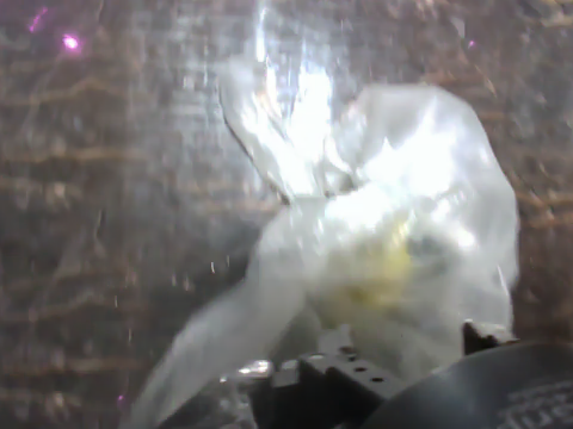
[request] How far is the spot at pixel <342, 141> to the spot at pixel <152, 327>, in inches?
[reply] 7.5
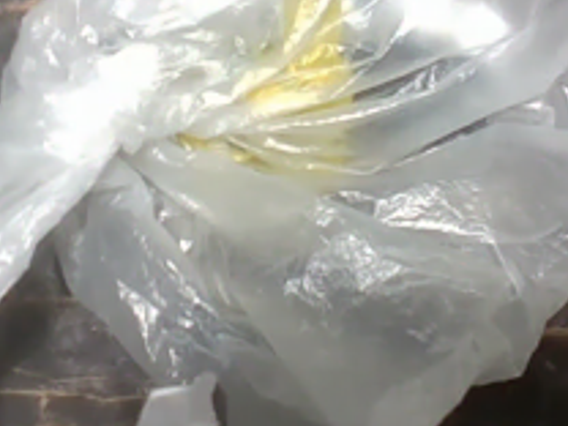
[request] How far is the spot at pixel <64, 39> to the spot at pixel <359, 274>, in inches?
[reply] 3.9
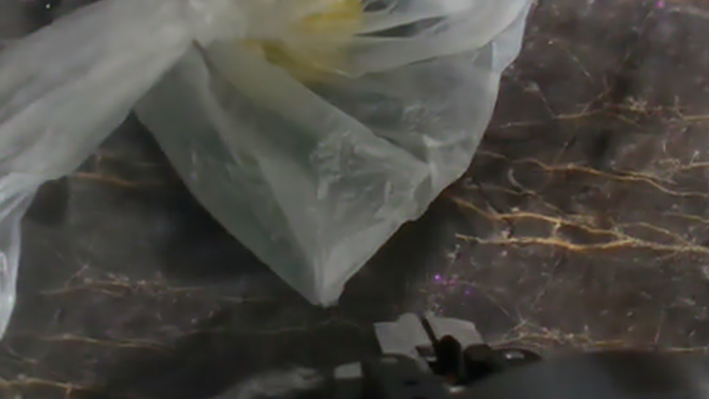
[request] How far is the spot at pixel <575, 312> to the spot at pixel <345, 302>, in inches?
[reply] 5.5
